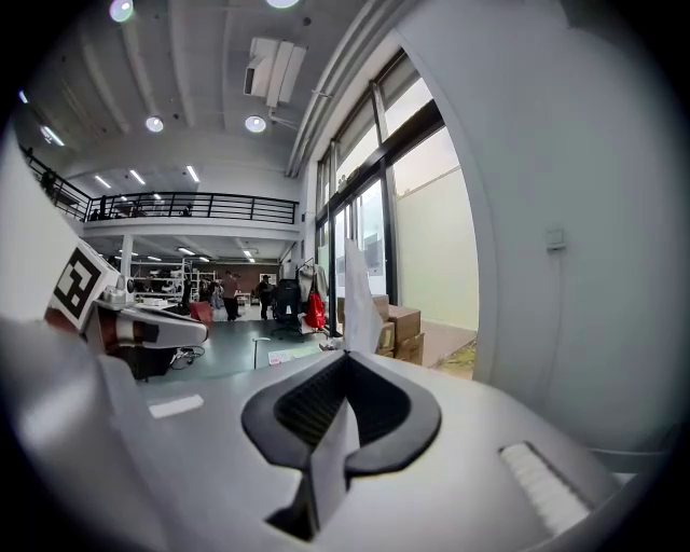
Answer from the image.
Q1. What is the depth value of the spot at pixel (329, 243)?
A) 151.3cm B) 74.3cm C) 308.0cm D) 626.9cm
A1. C

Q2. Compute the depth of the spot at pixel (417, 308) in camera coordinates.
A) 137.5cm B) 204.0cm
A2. A

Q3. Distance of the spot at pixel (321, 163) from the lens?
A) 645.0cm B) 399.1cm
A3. B

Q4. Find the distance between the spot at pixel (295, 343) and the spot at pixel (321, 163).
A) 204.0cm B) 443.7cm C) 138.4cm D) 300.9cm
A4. B

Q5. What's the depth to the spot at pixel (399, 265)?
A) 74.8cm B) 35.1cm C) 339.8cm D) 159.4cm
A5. D

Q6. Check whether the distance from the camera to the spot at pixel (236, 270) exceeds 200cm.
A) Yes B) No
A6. A

